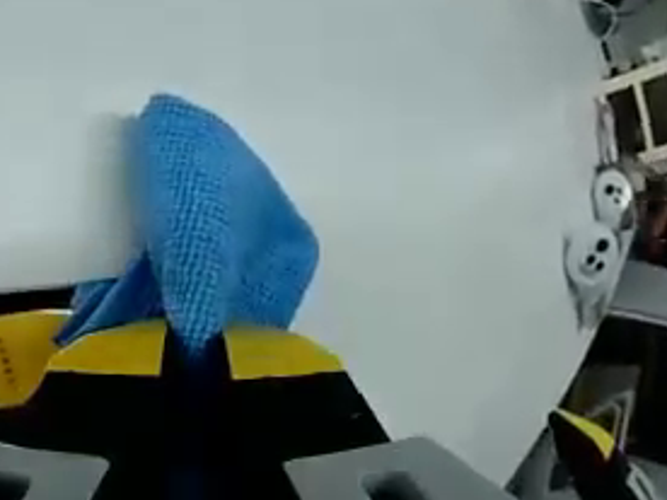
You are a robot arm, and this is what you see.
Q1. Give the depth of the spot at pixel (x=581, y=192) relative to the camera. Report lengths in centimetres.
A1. 63.8 centimetres

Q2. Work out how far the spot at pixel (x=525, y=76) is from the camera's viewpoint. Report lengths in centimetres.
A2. 47.7 centimetres

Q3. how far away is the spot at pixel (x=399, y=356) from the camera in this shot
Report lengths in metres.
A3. 0.242 metres

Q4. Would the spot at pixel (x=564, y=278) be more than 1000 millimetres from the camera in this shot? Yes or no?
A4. No

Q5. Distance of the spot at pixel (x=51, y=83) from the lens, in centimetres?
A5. 11.7 centimetres

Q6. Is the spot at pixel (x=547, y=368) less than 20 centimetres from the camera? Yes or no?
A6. No

